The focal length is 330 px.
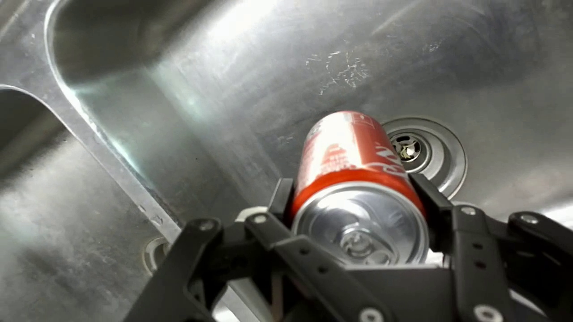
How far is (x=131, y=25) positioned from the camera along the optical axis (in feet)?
1.003

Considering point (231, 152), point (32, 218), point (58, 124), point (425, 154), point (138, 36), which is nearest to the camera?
point (138, 36)

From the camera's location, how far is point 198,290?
0.095 metres

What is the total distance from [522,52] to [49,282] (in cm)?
71.1

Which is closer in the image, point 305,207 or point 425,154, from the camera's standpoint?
point 305,207

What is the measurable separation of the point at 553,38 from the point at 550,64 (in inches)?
0.86

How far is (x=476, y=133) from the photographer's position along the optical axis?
12.74 inches

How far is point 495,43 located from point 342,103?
0.144 m

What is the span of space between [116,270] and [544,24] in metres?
0.643

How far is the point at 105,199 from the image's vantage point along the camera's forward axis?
1.570ft

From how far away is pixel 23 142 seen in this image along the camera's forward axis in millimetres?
445

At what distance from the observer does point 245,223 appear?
0.118 metres

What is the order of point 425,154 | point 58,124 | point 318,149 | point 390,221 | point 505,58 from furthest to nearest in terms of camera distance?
point 58,124 > point 425,154 > point 505,58 > point 318,149 > point 390,221

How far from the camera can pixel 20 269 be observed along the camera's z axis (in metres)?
0.521

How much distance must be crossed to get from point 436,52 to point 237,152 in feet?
0.759

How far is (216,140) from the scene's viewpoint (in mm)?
377

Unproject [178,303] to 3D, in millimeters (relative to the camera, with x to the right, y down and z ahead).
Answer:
(-27, 36, 81)

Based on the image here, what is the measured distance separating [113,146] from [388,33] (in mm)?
262

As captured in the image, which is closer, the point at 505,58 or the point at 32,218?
the point at 505,58

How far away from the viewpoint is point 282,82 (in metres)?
0.343

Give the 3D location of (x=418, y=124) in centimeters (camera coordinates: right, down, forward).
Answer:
(13.2, -3.4, 33.5)

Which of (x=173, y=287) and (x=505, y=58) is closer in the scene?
(x=173, y=287)

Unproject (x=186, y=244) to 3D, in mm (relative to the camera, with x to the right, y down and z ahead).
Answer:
(-33, 28, 106)
